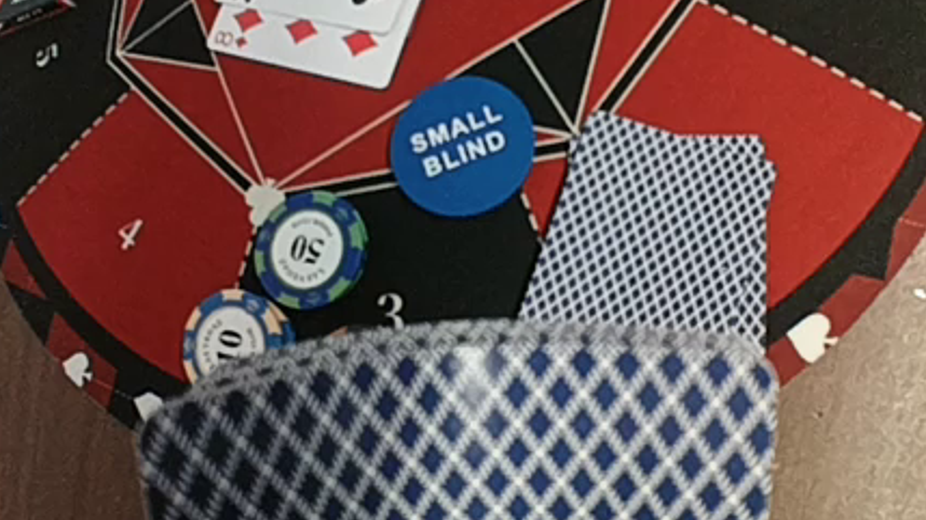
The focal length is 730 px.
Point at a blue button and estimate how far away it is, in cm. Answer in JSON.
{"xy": [465, 134], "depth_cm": 23.9}
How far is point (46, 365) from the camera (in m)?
0.257
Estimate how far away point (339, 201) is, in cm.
23.8
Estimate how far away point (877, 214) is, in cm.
20.6
